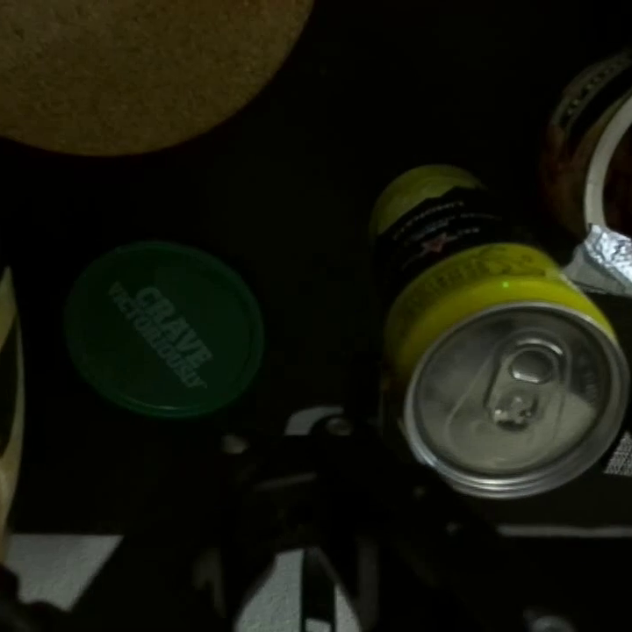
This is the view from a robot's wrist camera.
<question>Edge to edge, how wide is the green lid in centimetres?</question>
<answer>Around 8.8 centimeters</answer>
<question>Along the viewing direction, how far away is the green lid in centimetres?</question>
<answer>Around 29.0 centimeters</answer>
